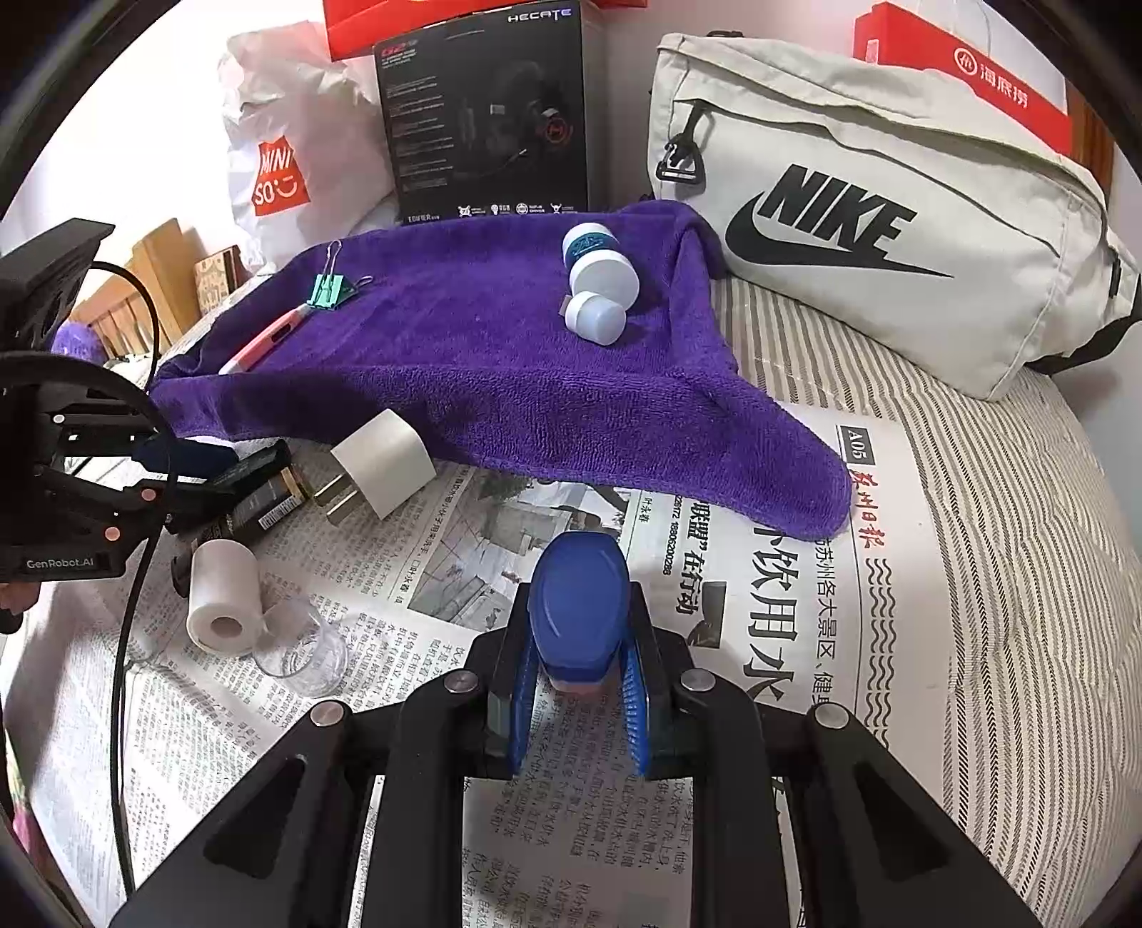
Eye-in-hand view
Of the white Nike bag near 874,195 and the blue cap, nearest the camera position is the blue cap.
